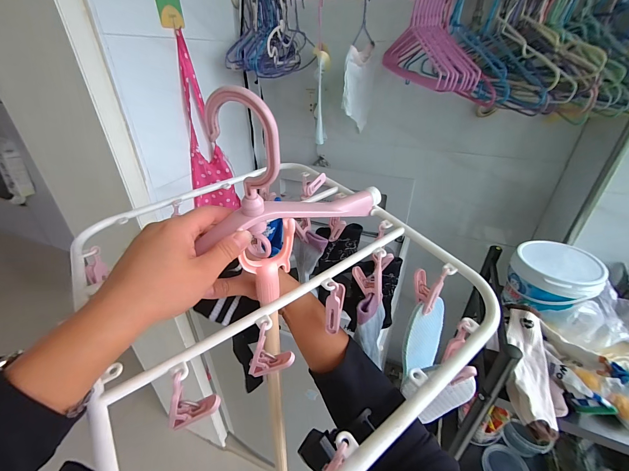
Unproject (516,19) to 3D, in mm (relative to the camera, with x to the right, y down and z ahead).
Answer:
(406, -434, 576)

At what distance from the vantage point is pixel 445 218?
1134 mm

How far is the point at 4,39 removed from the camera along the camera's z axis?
0.524m

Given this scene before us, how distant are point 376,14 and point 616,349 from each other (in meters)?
0.947

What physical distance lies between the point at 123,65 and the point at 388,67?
67.4 centimetres

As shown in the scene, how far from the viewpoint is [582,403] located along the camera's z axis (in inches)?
20.73

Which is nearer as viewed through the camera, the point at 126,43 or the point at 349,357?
the point at 349,357

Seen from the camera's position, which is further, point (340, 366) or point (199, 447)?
point (199, 447)

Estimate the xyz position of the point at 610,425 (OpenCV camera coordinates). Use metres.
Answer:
(0.546, 0.350, 0.528)

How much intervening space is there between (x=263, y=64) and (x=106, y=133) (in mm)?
390

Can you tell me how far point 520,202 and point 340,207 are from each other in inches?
34.31

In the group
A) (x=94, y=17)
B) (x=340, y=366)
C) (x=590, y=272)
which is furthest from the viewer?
(x=590, y=272)

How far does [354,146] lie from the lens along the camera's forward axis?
40.77 inches

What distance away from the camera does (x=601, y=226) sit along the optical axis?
74.2 centimetres

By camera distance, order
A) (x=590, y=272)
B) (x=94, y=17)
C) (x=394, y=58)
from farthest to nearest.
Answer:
(x=394, y=58) > (x=590, y=272) > (x=94, y=17)

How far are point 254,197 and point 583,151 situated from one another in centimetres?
89.3

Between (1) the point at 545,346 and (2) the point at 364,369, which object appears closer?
(2) the point at 364,369

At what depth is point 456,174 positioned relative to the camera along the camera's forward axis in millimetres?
1047

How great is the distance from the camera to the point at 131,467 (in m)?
1.081

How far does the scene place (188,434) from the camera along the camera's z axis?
122.1 cm

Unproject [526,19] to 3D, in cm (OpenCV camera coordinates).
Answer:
(42.2, -43.1, 57.0)

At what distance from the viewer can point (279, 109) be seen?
3.355 ft

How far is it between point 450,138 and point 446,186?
0.176 m
